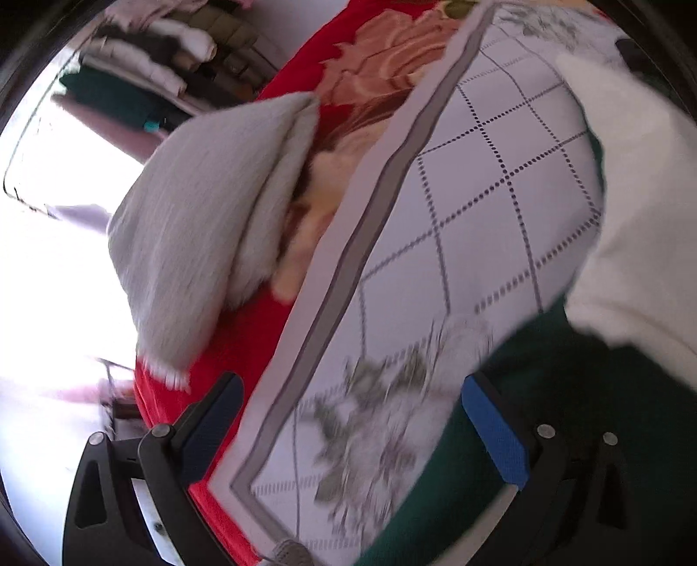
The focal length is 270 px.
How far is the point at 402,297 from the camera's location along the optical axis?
6.13 inches

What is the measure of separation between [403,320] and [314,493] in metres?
0.132

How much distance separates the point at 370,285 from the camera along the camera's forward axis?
169 mm

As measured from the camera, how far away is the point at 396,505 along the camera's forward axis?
0.119 metres

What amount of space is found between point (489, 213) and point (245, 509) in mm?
295

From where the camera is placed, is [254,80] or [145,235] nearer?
[145,235]

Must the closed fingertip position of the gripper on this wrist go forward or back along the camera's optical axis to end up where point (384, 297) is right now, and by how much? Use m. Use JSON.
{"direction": "forward", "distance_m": 0.032}

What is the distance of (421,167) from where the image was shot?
16.7cm

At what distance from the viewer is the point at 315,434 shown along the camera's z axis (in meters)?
0.162

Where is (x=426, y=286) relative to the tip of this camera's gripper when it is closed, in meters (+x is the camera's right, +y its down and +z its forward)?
(0.044, -0.041, 0.019)

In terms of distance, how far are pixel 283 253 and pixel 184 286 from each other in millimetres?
89

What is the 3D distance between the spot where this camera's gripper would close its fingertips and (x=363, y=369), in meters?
0.031

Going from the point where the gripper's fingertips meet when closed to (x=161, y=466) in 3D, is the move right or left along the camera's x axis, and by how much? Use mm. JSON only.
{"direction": "left", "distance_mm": 48}

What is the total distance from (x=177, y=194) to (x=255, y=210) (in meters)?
0.089

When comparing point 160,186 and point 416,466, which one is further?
point 160,186

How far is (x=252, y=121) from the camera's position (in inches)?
8.06

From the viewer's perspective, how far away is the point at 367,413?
149 millimetres

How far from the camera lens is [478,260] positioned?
0.441 feet

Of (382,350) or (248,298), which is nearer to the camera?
(382,350)

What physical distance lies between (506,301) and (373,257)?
3.42 inches

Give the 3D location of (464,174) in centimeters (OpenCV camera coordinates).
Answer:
(7.4, -7.9, 14.9)

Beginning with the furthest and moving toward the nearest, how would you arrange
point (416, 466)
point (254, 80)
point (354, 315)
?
point (254, 80), point (354, 315), point (416, 466)

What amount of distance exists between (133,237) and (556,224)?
14.17 inches

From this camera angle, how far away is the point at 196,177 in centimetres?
20.3

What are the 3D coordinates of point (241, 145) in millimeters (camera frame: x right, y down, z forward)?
(-97, -137, 201)

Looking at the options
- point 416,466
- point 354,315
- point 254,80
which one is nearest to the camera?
point 416,466

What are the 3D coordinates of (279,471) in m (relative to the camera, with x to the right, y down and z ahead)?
(-0.052, 0.131, 0.166)
